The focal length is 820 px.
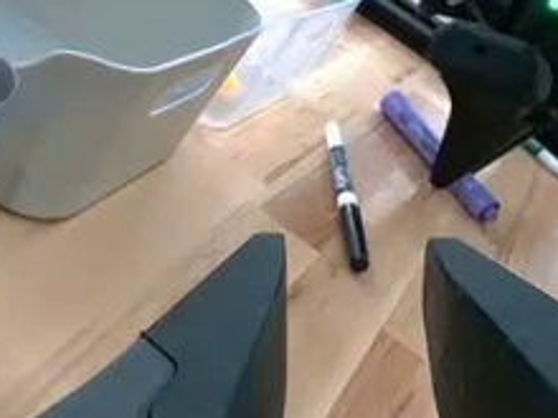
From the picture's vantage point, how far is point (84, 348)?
298 millimetres

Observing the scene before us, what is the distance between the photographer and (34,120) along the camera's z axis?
0.293 meters

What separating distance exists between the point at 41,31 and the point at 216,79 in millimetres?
132

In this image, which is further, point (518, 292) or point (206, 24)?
point (206, 24)

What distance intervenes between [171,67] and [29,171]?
6.6cm

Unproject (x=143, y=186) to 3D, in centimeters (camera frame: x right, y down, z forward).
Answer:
(-6.3, -1.1, 38.7)

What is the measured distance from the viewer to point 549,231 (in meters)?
0.596

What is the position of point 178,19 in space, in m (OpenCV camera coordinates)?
(-0.049, -0.094, 0.398)

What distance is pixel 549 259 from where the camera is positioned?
0.559 metres

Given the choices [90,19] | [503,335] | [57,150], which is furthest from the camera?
[90,19]

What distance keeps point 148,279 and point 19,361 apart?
0.237ft

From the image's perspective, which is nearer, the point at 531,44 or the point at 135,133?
the point at 135,133

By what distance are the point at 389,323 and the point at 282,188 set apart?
96 mm

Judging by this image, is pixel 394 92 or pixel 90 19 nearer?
pixel 90 19

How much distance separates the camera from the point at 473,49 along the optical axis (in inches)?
17.55

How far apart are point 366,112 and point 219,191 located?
0.212 metres

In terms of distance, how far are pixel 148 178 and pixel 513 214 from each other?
0.994 feet

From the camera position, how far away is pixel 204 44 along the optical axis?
15.45 inches

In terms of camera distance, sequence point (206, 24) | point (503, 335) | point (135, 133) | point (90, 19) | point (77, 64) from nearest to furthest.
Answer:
point (503, 335) < point (77, 64) < point (135, 133) < point (206, 24) < point (90, 19)

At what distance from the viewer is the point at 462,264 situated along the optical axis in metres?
0.096

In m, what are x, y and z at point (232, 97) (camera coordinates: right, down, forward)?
(-0.027, -0.064, 0.466)

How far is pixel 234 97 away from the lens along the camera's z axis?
1.543 feet

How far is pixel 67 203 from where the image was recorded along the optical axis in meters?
0.333
